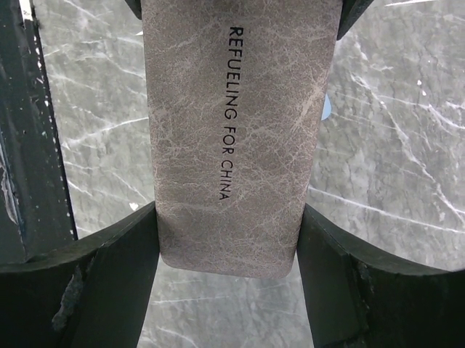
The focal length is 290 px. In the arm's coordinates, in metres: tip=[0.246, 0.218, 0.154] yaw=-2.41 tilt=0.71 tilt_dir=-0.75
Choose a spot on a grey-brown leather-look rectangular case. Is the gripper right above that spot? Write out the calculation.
Grey-brown leather-look rectangular case: at (237, 68)
Spot straight below the gripper: (227, 207)
Error right in the picture ≈ 0.009 m
Error up in the picture ≈ 0.063 m
Picture right, in the arm's axes = (cos(yaw), sin(yaw)) = (cos(-2.41), sin(-2.41)) = (-0.744, -0.668)
Picture up, in the arm's axes = (-sin(yaw), cos(yaw)) = (0.668, -0.744)
Move = error right × picture right + error up × picture up = 0.009 × (-0.744, -0.668) + 0.063 × (0.668, -0.744) = (0.035, -0.053) m
New position = tip + move = (0.246, 0.218) + (0.035, -0.053) = (0.281, 0.165) m
Distance to move = √(0.035² + (-0.053)²) = 0.064 m
Lined up (within 0.02 m)? 0.064 ≥ 0.02, so no
